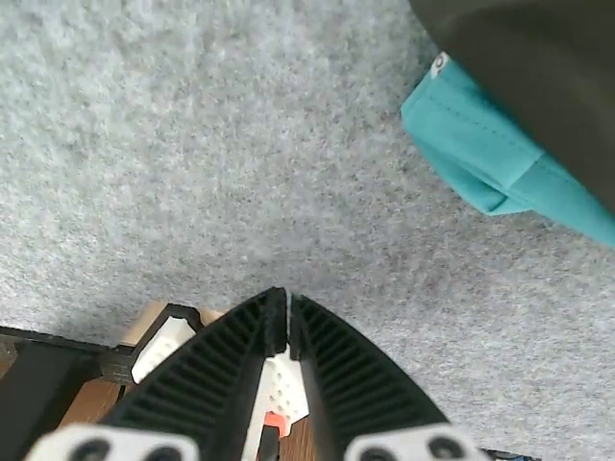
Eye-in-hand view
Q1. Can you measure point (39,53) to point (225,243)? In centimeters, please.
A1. Approximately 10.2 cm

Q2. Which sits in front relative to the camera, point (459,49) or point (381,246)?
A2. Point (459,49)

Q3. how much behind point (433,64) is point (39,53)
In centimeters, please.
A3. Approximately 2.5 cm

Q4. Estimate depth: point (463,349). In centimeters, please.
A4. Approximately 22.9 cm

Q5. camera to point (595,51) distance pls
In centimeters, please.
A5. Approximately 9.6 cm

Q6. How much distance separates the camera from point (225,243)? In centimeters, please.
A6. Approximately 20.4 cm

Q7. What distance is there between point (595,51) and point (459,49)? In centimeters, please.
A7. Approximately 2.9 cm

